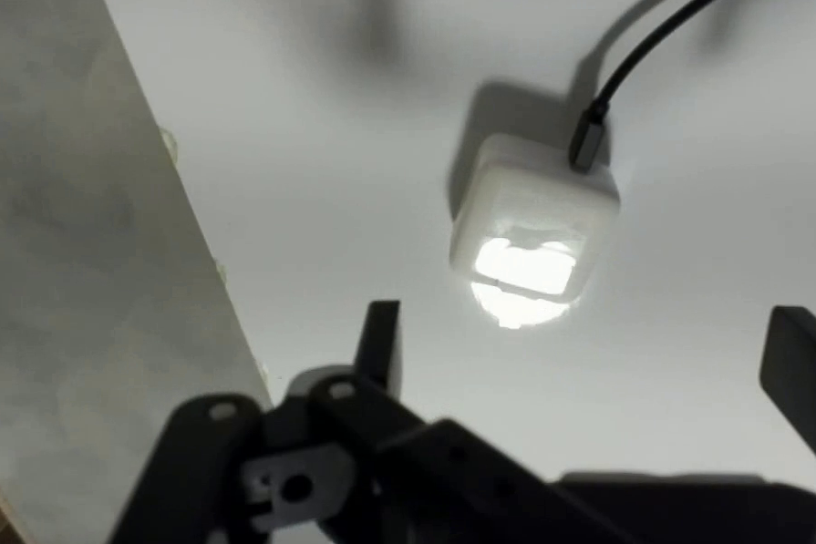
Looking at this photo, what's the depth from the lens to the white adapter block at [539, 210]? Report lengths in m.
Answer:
Roughly 0.196 m.
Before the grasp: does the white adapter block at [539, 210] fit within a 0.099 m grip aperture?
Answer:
Yes
